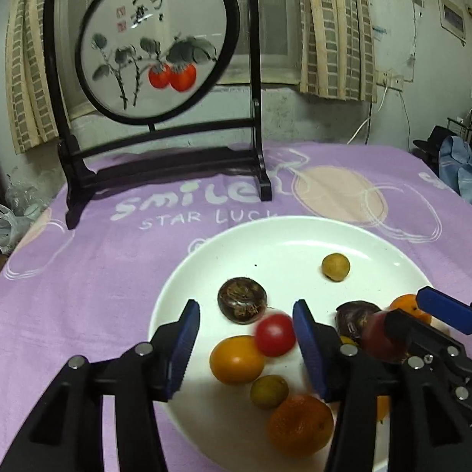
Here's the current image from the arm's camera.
What's the actual width across the small tan fruit in cm?
2.9
The blurred red cherry tomato at (x=275, y=334) and the stand: which one is nearer to the camera?
blurred red cherry tomato
